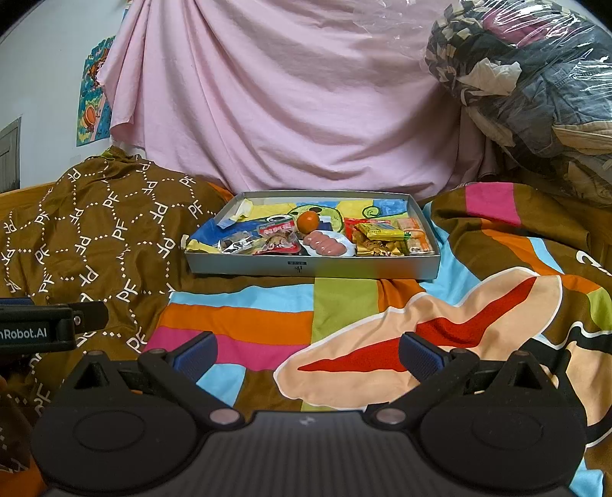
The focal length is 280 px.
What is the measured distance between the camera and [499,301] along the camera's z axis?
25.8 cm

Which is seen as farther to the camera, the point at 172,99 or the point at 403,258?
the point at 172,99

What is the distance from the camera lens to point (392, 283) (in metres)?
0.352

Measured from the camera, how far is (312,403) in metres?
0.223

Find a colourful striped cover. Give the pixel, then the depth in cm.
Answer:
[344,313], 31.7 cm

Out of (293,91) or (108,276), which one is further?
(293,91)

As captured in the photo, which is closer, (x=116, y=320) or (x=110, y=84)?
(x=116, y=320)

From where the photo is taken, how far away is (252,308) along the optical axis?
1.063 feet

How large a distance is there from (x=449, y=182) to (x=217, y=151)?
0.509m

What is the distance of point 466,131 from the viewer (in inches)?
21.14

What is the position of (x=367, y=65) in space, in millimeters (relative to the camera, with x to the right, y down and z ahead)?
(130, -451, 511)

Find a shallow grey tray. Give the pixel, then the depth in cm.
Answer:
[313, 266], 35.1 cm

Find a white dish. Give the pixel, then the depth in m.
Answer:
[349,246], 0.382 m

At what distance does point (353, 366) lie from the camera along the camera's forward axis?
0.889ft

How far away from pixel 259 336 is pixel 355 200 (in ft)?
1.170

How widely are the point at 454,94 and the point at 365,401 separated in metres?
0.545

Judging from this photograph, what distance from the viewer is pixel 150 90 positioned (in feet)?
1.678

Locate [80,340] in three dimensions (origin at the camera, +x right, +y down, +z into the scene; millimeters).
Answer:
(-247, 81, 226)

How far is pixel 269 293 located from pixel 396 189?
0.362m

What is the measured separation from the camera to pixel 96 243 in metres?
0.346

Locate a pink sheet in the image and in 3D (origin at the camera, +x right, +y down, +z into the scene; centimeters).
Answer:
[290, 107], at (-3.9, -34.3, 54.5)
